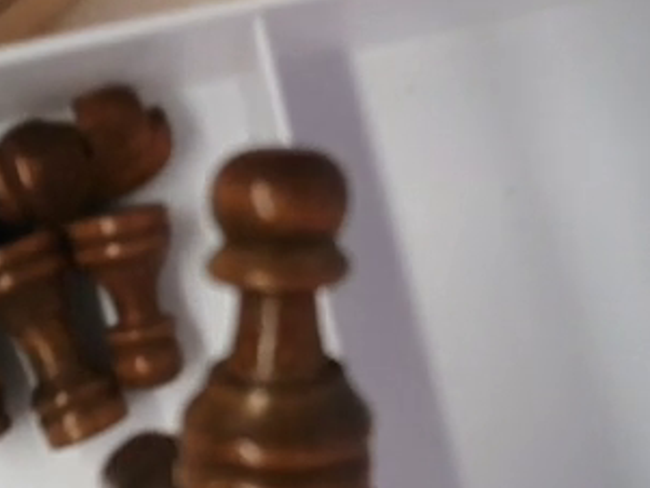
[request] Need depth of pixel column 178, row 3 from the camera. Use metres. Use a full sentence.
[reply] In this image, the depth of pixel column 178, row 3 is roughly 0.18 metres.
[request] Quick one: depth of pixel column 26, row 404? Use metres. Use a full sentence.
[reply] Pixel column 26, row 404 appears at a camera distance of 0.17 metres.
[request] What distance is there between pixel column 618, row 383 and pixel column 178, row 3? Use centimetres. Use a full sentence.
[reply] distance from pixel column 618, row 383 to pixel column 178, row 3 is roughly 10 centimetres
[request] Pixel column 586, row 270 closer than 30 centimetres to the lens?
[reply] Yes.
